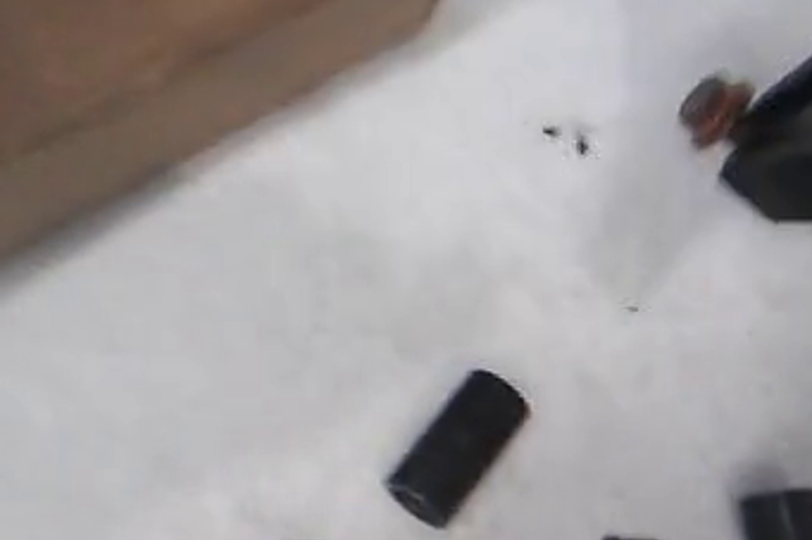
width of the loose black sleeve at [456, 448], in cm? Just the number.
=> 1.7
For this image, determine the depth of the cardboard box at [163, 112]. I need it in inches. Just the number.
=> 9.5
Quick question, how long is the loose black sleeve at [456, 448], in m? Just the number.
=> 0.037
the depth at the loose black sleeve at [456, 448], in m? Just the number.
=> 0.266
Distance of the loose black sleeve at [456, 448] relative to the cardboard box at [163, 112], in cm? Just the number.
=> 9.7
